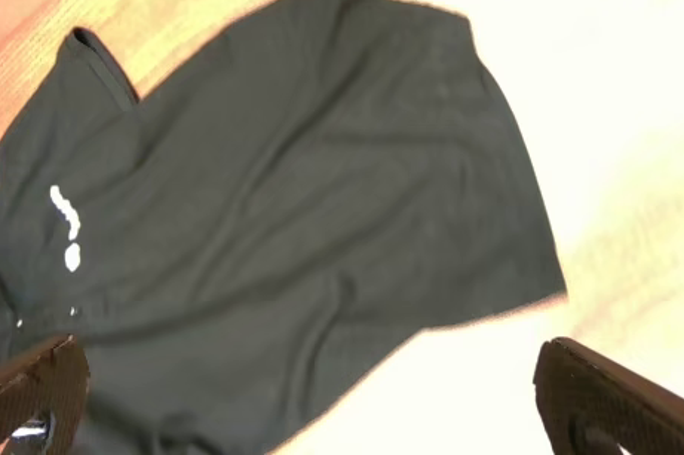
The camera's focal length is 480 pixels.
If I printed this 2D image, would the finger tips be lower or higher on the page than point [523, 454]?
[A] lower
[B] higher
B
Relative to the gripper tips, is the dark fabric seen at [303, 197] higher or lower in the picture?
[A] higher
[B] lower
A
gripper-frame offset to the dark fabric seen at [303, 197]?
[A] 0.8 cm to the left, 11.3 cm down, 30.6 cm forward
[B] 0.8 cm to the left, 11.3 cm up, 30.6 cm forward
A
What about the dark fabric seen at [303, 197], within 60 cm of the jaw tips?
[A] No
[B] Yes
B
